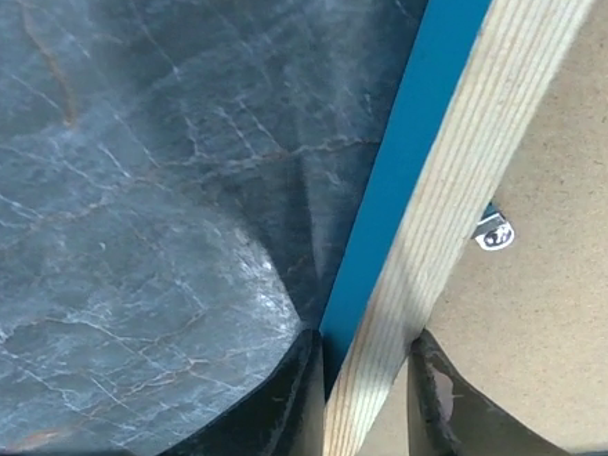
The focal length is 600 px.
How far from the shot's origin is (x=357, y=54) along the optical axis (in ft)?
0.330

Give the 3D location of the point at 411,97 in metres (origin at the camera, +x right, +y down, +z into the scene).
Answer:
(0.019, -0.023, 0.103)

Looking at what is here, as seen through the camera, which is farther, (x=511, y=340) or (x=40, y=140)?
(x=511, y=340)

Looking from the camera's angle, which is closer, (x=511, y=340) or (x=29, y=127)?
(x=29, y=127)

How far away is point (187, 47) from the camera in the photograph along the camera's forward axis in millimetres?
97

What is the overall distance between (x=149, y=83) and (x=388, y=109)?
4.1 cm

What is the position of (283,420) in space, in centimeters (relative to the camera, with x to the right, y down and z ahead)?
(-0.3, 2.9, 8.8)

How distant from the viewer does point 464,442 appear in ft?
0.250

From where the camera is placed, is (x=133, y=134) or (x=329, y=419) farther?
(x=329, y=419)

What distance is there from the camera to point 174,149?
11.1cm

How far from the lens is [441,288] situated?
0.130 meters

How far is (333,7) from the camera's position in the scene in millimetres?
95

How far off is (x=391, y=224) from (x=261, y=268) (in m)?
0.034

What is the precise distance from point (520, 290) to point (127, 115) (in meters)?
0.097

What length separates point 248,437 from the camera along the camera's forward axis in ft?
0.270

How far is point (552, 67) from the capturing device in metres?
0.098

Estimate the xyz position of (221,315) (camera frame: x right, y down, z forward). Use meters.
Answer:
(-0.019, 0.021, 0.146)

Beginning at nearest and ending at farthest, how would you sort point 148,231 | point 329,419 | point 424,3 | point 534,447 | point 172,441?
point 534,447
point 424,3
point 148,231
point 329,419
point 172,441

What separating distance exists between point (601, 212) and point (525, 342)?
0.048m

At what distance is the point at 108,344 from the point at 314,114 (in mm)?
80

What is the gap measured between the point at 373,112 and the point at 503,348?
8.7cm

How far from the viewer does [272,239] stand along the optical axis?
129 millimetres

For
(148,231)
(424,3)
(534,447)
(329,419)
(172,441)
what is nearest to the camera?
(534,447)
